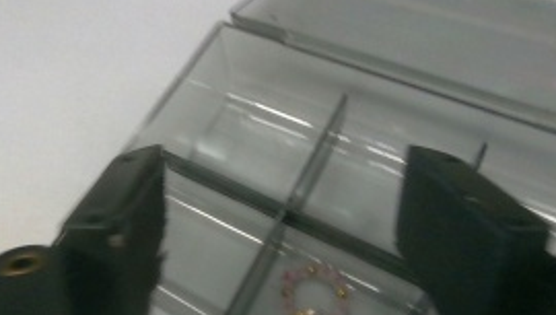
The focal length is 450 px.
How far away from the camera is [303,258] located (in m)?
0.186

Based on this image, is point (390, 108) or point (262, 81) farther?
point (262, 81)

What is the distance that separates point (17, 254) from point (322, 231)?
136mm

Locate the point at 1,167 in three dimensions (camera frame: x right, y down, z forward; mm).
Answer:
(-143, 5, 217)

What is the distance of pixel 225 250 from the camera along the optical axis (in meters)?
0.191

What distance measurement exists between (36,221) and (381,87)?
0.169m

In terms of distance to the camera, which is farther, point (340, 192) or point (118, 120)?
point (118, 120)

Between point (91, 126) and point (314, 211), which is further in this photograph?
point (91, 126)

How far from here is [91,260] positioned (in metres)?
0.069

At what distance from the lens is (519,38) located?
9.45 inches

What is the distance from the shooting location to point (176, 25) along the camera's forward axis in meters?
0.260

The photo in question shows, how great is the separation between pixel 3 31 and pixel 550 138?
0.976ft

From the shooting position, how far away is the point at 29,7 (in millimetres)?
276

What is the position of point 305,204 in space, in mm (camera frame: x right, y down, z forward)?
(11, 20, 196)

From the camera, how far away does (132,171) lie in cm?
8.5

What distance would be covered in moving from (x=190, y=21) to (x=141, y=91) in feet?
0.181

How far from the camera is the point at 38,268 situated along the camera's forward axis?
64mm

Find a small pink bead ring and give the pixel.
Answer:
(314, 297)
